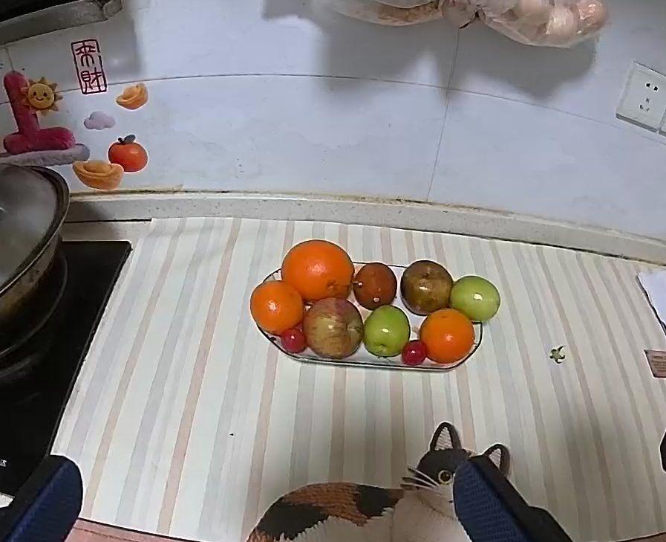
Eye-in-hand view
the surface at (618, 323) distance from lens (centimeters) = 60.6
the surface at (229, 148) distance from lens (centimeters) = 61.8
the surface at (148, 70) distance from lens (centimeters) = 52.3
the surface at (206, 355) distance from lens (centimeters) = 51.0
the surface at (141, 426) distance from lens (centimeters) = 43.6
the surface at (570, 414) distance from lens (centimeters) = 48.9
